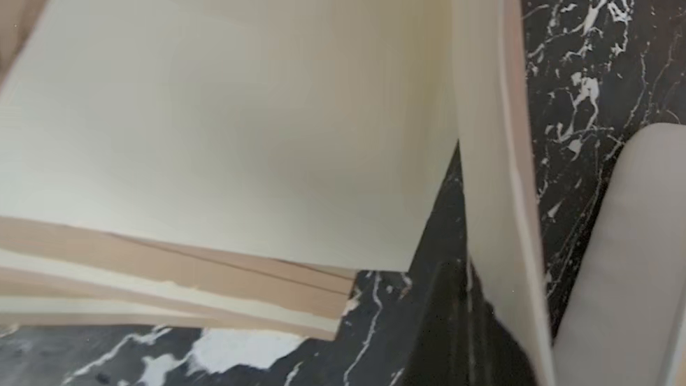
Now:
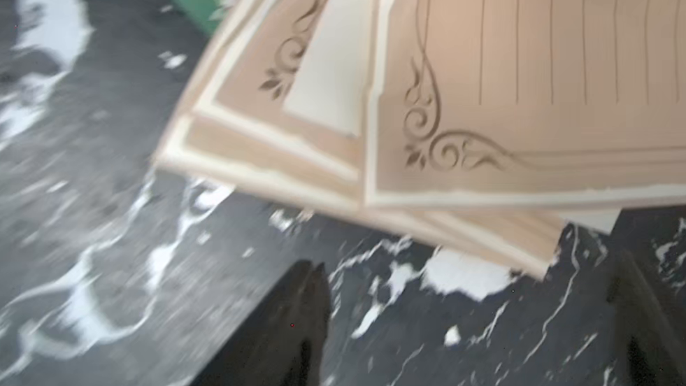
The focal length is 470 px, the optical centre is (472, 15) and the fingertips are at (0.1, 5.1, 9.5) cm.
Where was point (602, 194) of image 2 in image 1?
[397, 224]
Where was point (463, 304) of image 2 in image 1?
[246, 377]
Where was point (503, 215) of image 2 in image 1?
[277, 282]
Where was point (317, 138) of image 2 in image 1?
[4, 236]
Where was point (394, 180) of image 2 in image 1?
[131, 266]
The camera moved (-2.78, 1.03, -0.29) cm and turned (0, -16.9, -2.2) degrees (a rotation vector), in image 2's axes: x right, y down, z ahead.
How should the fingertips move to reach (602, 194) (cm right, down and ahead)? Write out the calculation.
In image 1: (397, 224)
Lens distortion: small
With the camera's turn undone = (397, 224) rotated by (0, 16.9, 2.2) degrees = (529, 222)
Shift in x = 529 - 602 = -73 px
Pixels from centre = 529 - 472 = 57 px
Depth = (focal length * move right - pixels from centre * move ahead) / shift = (470 * (-2.78) - 57 * (-0.29)) / (-73) = (-1306.6 - (-16.53)) / (-73) = -1290.07 / (-73) = 17.7 cm
Right of the camera: about 4.9 cm
Down from the camera: about 6.3 cm
Offset = (right, down, depth) - fingertips = (4.9, 6.3, 17.7) - (0.1, 5.1, 9.5) = (4.8, 1.2, 8.2) cm
Between the fingers? no
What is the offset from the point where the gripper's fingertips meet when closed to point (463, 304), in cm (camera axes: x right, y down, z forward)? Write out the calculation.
In image 1: (246, 377)
Lens distortion: small
With the camera's turn undone = (246, 377) rotated by (0, 16.9, 2.2) degrees = (387, 338)
Shift in x = 387 - 463 = -76 px
Pixels from centre = 387 - 472 = -85 px
Depth = (focal length * move right - pixels from centre * move ahead) / shift = (470 * (-2.78) - (-85) * (-0.29)) / (-76) = (-1306.6 - 24.65) / (-76) = -1331.25 / (-76) = 17.5 cm
Right of the camera: about -0.3 cm
Down from the camera: about 10.0 cm
Offset = (right, down, depth) - fingertips = (-0.3, 10.0, 17.5) - (0.1, 5.1, 9.5) = (-0.4, 4.9, 8.0) cm
Between the fingers? no
